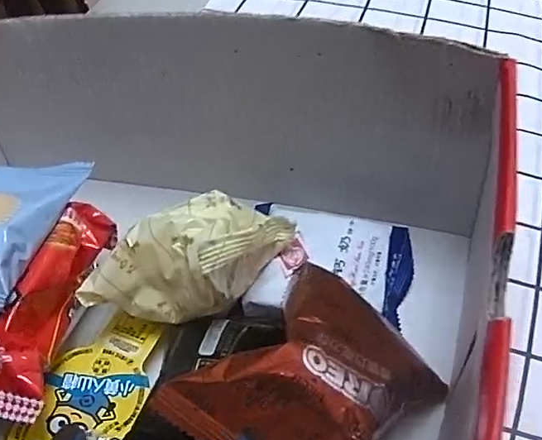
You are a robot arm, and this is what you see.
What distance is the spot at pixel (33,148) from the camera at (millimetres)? From the viewpoint of this photo, the spot at pixel (33,148) is 341 mm away.
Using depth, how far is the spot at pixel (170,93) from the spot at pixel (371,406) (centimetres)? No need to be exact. The spot at pixel (371,406) lies at a distance from the spot at pixel (170,93) of about 18 cm.
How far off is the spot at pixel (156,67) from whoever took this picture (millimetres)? The estimated depth of the spot at pixel (156,67) from the camera is 279 mm.
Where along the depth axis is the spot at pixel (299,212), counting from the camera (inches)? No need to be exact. The spot at pixel (299,212) lies at roughly 12 in from the camera.
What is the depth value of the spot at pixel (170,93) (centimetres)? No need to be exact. Looking through the camera, the spot at pixel (170,93) is about 29 cm away.
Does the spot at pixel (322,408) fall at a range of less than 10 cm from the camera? No.
